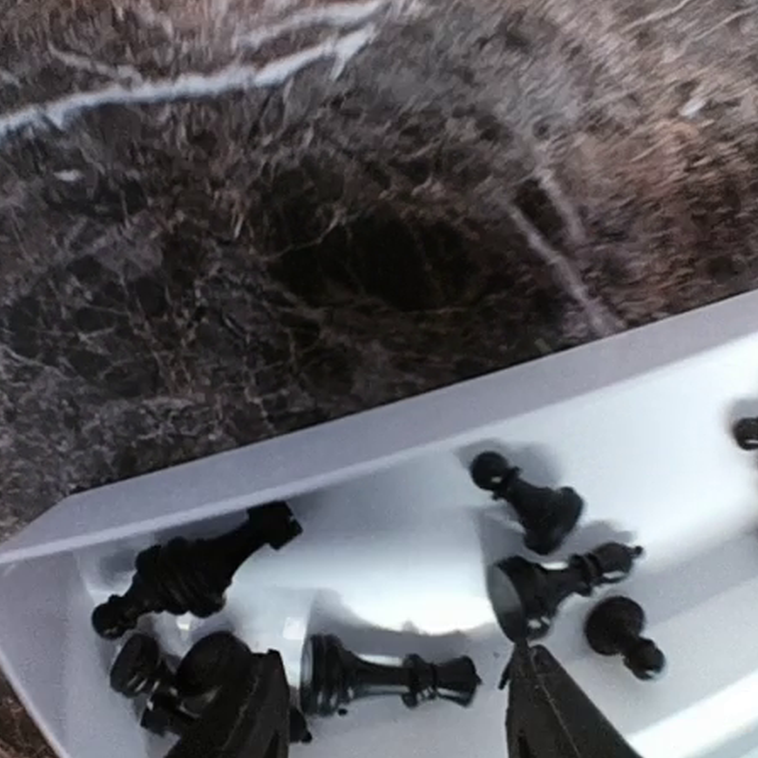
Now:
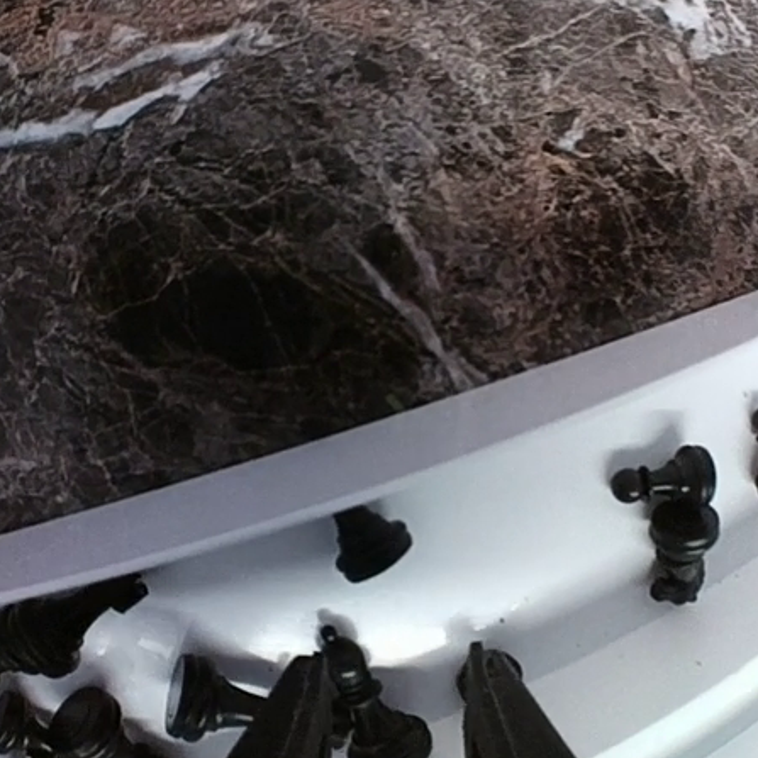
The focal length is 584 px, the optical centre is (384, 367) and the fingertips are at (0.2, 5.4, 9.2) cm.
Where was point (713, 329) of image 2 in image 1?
out of view
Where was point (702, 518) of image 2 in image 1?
out of view
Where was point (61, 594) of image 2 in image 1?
[211, 529]
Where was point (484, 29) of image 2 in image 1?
[612, 3]
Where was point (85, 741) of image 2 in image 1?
[215, 685]
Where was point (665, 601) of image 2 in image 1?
out of view
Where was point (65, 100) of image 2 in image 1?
[224, 56]
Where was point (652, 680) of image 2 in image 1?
out of view
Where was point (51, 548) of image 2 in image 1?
[200, 484]
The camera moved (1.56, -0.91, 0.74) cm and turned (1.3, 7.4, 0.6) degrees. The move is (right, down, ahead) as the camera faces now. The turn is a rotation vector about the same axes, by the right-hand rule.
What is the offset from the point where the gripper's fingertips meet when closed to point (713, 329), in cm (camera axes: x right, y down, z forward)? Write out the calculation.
Match in image 1: out of view, so can't triangulate
Estimated depth ≈ 10.8 cm
Right of the camera ≈ 6.8 cm
Down from the camera ≈ -0.8 cm
From the fingertips = (right, down, depth) - fingertips = (6.8, -0.8, 10.8) - (0.2, 5.4, 9.2) = (6.6, -6.2, 1.6) cm
Is that point where the fingertips would close? no
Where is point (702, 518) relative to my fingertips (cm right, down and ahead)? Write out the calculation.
Match in image 1: out of view, so can't triangulate
Estimated depth ≈ 11.9 cm
Right of the camera ≈ 7.4 cm
Down from the camera ≈ 3.5 cm
From the fingertips = (right, down, depth) - fingertips = (7.4, 3.5, 11.9) - (0.2, 5.4, 9.2) = (7.2, -1.9, 2.7) cm
Is that point where the fingertips would close? no
